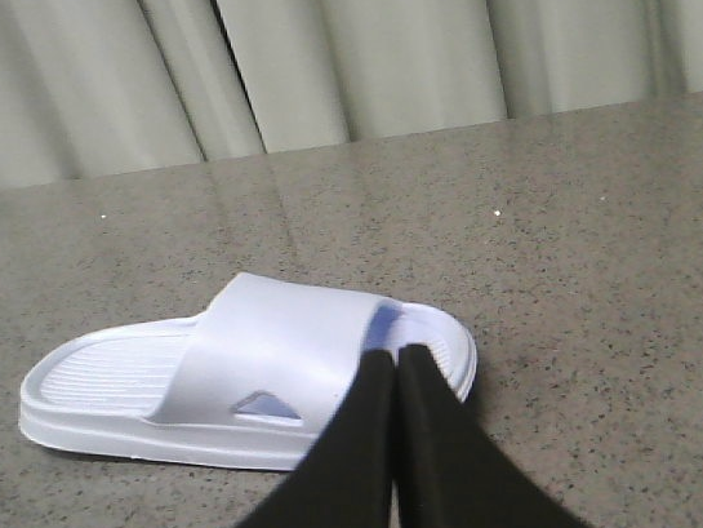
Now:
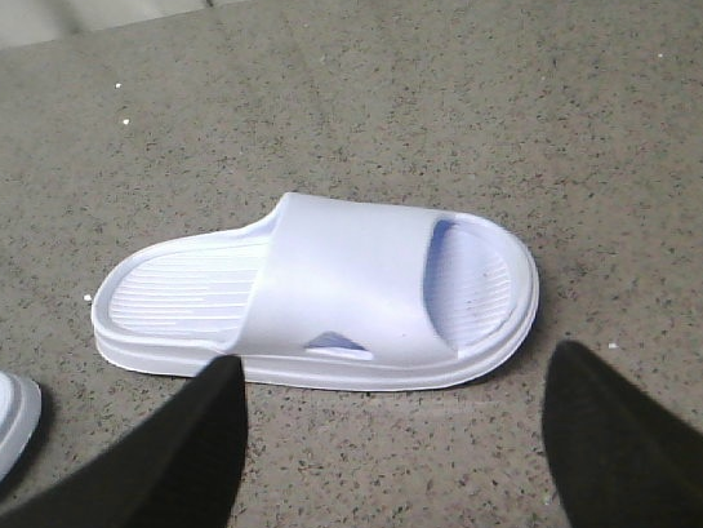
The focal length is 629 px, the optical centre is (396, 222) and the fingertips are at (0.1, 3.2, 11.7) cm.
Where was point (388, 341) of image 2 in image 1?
[320, 402]
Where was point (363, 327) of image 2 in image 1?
[295, 387]
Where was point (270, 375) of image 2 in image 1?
[192, 451]
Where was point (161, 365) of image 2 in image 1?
[81, 441]
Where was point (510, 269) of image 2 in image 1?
[450, 347]
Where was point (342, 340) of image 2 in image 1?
[273, 402]
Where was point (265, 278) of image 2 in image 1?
[198, 340]
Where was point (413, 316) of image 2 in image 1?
[347, 377]
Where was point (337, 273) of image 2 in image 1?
[275, 334]
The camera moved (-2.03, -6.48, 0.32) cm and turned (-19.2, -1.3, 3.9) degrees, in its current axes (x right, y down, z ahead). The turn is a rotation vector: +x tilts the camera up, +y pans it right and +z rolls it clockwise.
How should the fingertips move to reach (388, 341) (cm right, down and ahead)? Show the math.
In image 1: (320, 402)
Lens distortion: small
With the camera's turn undone = (320, 402) rotated by (19.2, 1.3, -3.9) degrees = (342, 191)
Disparity in y = 191 - 341 = -150 px
Pixels from centre = 191 - 222 = -31 px
Depth = (focal length * move down - pixels from centre * move ahead) / disparity = (629 * (-6.48) - (-31) * 0.32) / (-150) = (-4075.92 - (-9.92)) / (-150) = -4066 / (-150) = 27.1 cm
Right of the camera = (x - centre x) * depth / focal length = (388 - 396) * 27.1 / 629 = -0.3 cm
Down from the camera = (y - centre y) * depth / focal length = (341 - 222) * 27.1 / 629 = 5.1 cm
Offset = (right, down, depth) - fingertips = (-0.3, 5.1, 27.1) - (0.1, 3.2, 11.7) = (-0.4, 1.9, 15.4) cm
Would the fingertips close on that exact spot? no
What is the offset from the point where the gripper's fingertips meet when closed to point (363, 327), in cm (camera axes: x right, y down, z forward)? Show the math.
In image 1: (295, 387)
Lens distortion: small
With the camera's turn undone = (295, 387) rotated by (19.2, 1.3, -3.9) degrees = (317, 178)
Disparity in y = 178 - 327 = -149 px
Pixels from centre = 178 - 222 = -44 px
Depth = (focal length * move down - pixels from centre * move ahead) / disparity = (629 * (-6.48) - (-44) * 0.32) / (-149) = (-4075.92 - (-14.08)) / (-149) = -4061.84 / (-149) = 27.3 cm
Right of the camera = (x - centre x) * depth / focal length = (363 - 396) * 27.3 / 629 = -1.4 cm
Down from the camera = (y - centre y) * depth / focal length = (327 - 222) * 27.3 / 629 = 4.6 cm
Offset = (right, down, depth) - fingertips = (-1.4, 4.6, 27.3) - (0.1, 3.2, 11.7) = (-1.5, 1.4, 15.6) cm
Would the fingertips close on that exact spot? no
